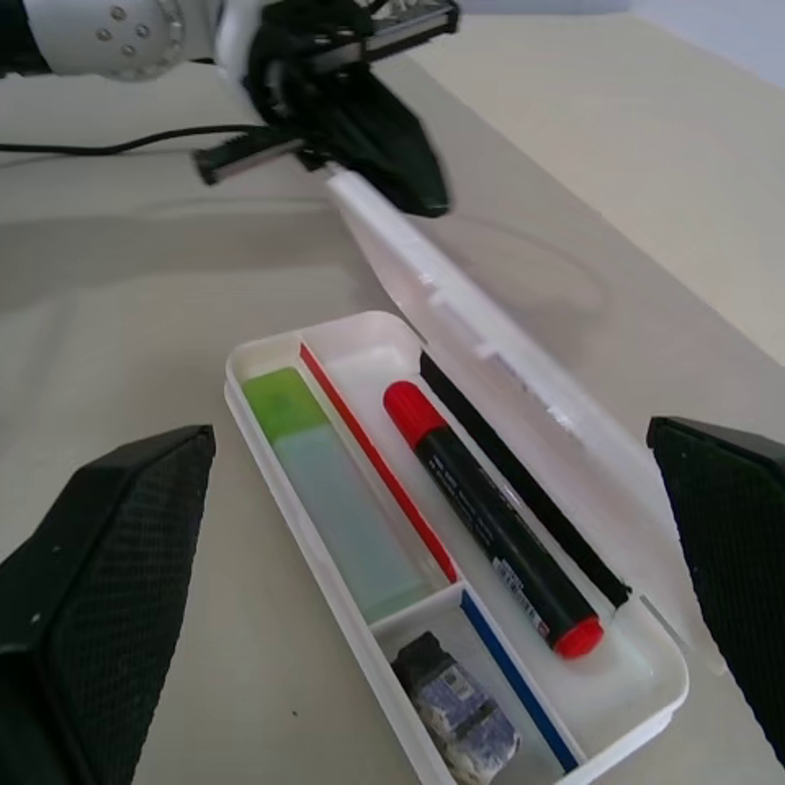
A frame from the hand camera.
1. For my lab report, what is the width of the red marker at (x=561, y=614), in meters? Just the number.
0.017
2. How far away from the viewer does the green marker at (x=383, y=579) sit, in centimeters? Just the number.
21.9
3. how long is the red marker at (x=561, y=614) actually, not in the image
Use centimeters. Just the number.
12.3
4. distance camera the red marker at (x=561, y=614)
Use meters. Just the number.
0.198
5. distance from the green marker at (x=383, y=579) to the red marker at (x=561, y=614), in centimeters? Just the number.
5.9
